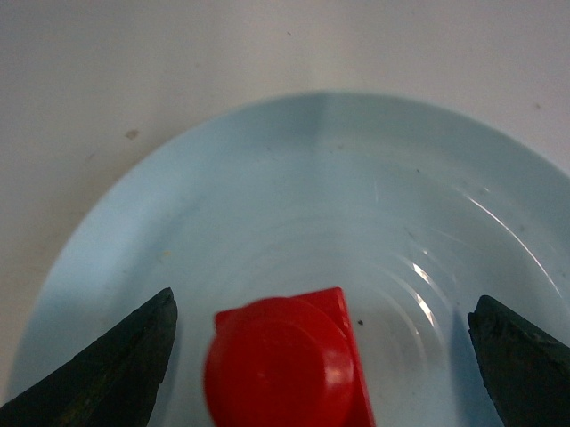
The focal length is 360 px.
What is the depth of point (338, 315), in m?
0.087
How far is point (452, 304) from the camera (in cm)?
11.0
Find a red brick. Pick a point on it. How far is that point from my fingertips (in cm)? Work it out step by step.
Where the fingertips would meet: pixel (324, 302), depth ≈ 10.1 cm
Red brick: pixel (285, 360), depth ≈ 6.8 cm
Ahead = object depth − fingertip depth = 6.8 − 10.1 = -3.3 cm
Right of the fingertips ≈ -1.0 cm
Down from the fingertips ≈ 0.4 cm
Total distance = √(ahead² + right² + down²) = √((-3.3)² + (-1.0)² + 0.4²) = 3.5 cm
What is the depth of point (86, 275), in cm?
12.0
